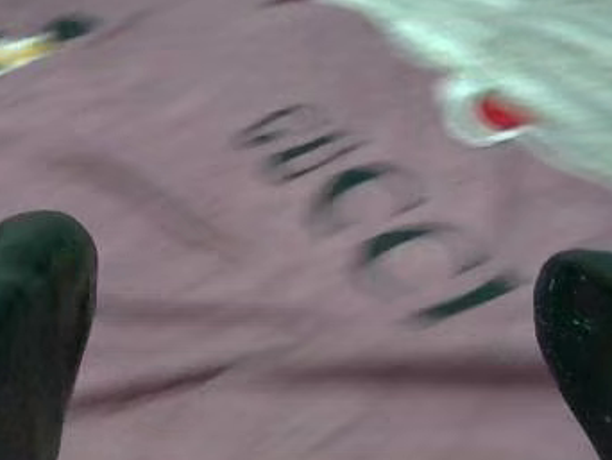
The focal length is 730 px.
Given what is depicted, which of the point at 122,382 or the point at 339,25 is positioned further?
the point at 339,25

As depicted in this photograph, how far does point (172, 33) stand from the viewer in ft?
1.815

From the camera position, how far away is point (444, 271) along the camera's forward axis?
24.7cm

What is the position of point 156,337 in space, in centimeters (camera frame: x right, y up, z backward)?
(-5.0, -3.6, -24.2)

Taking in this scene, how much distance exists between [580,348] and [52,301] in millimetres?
66

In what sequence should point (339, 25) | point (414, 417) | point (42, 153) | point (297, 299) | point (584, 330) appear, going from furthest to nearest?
point (339, 25) → point (42, 153) → point (297, 299) → point (414, 417) → point (584, 330)

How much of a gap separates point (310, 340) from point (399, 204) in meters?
0.083

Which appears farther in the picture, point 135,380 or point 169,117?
point 169,117

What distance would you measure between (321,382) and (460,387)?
0.040m

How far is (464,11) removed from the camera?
1.783ft

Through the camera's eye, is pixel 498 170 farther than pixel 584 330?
Yes

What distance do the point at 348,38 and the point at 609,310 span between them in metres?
0.415

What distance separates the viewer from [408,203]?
28.7 centimetres

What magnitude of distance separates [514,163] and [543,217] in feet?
0.154

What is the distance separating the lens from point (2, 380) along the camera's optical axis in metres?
0.067

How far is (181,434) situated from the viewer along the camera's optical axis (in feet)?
0.666

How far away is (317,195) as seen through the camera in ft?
1.019

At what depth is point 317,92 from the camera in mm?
408

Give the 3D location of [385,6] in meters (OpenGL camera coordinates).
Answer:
(0.063, 0.179, -0.582)

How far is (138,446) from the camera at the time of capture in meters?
0.201

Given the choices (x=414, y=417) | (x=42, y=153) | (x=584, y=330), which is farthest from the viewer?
(x=42, y=153)

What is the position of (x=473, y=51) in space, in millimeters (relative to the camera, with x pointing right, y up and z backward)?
(109, 118, -479)

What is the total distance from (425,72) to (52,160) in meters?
0.209
